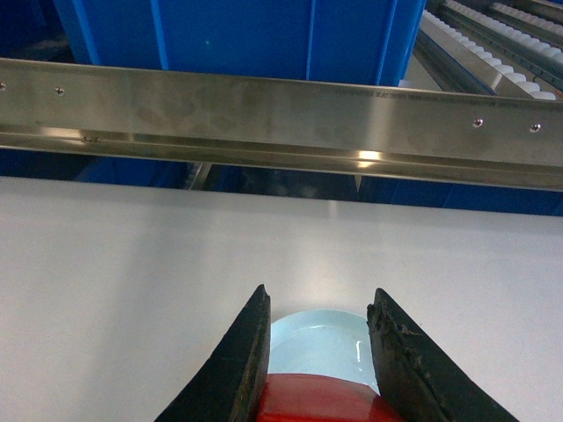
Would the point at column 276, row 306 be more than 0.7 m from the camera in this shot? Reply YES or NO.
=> NO
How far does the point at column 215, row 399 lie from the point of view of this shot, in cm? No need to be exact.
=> roughly 6 cm
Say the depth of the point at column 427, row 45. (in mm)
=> roughly 552 mm
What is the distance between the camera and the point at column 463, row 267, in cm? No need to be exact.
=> roughly 41 cm
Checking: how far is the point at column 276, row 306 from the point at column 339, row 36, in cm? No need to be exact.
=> roughly 26 cm
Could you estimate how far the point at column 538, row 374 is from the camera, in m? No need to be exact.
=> roughly 0.33 m
